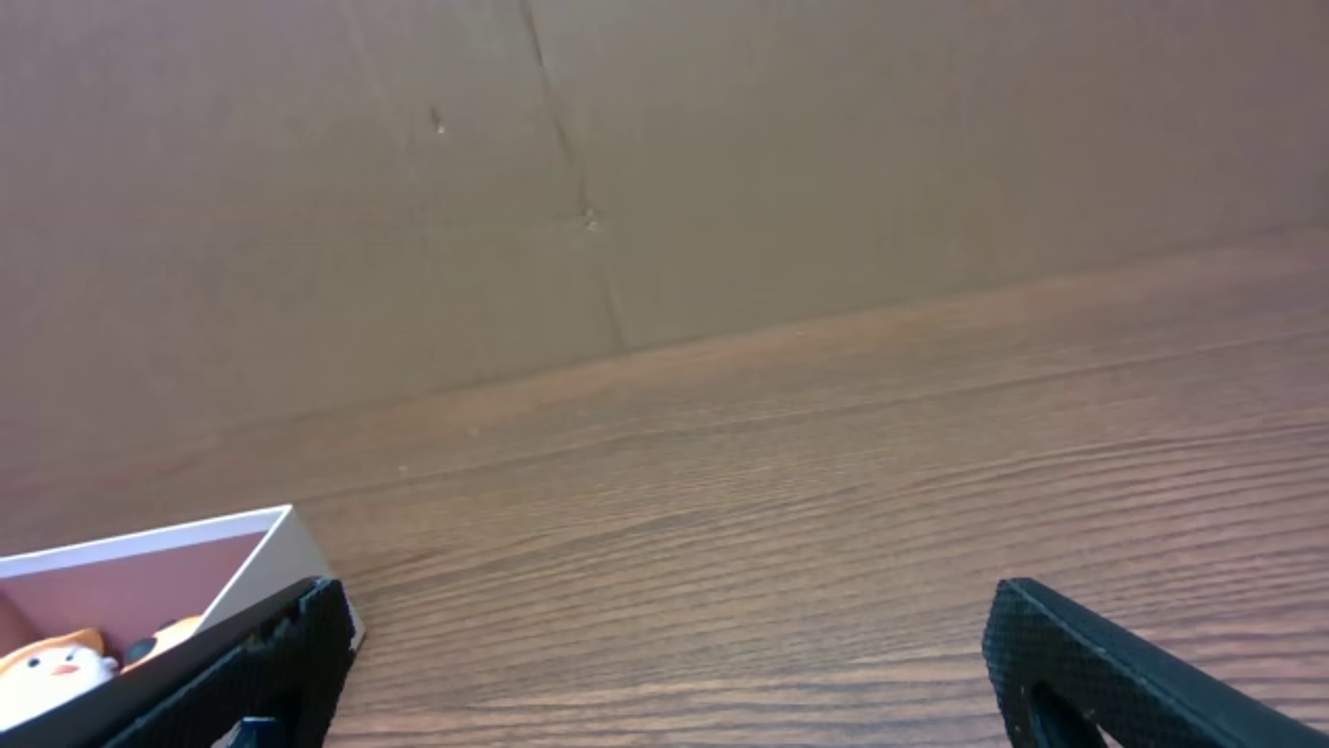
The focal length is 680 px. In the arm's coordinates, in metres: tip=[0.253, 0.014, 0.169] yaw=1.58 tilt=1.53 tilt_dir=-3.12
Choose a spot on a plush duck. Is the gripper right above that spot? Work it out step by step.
Plush duck: at (57, 668)
Spot straight below the gripper: below the picture
Offset right in the picture: about -0.351 m
Offset up in the picture: about 0.166 m
Picture right, in the arm's axes = (cos(yaw), sin(yaw)) = (cos(1.58), sin(1.58)) = (-0.009, 1.000)
Picture up, in the arm's axes = (-sin(yaw), cos(yaw)) = (-1.000, -0.009)
Move = offset right * picture right + offset up * picture up = -0.351 * (-0.009, 1.000) + 0.166 * (-1.000, -0.009) = (-0.163, -0.352) m
Target = tip + move = (0.253, 0.014) + (-0.163, -0.352) = (0.090, -0.338) m
Length of the move = sqrt((-0.163)^2 + (-0.352)^2) = 0.388 m
Lined up (within 0.02 m)? 0.388 >= 0.02, so no
